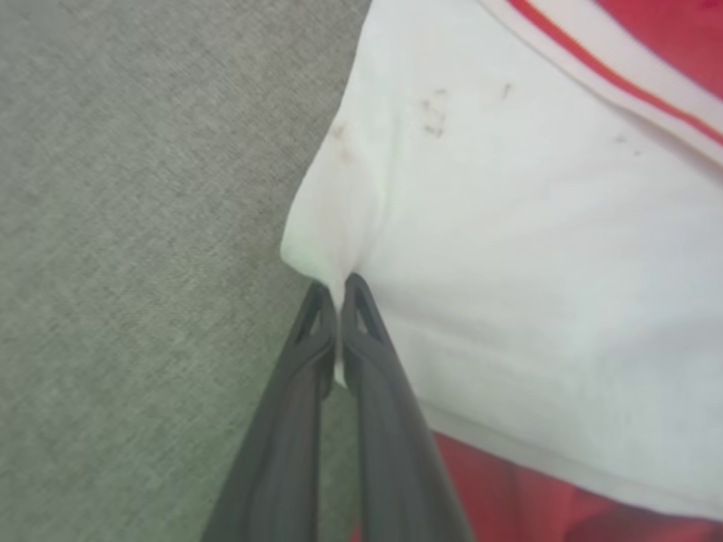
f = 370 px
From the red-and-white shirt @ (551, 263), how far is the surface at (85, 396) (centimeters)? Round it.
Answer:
Close to 13 cm.
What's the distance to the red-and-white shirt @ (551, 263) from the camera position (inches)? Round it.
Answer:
The depth is 4 in.
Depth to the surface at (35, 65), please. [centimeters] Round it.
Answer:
I'd say 11 cm.
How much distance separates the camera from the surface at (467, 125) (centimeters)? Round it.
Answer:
Roughly 11 cm.
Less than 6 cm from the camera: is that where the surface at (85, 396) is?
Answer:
no
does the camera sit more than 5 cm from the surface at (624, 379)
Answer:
yes
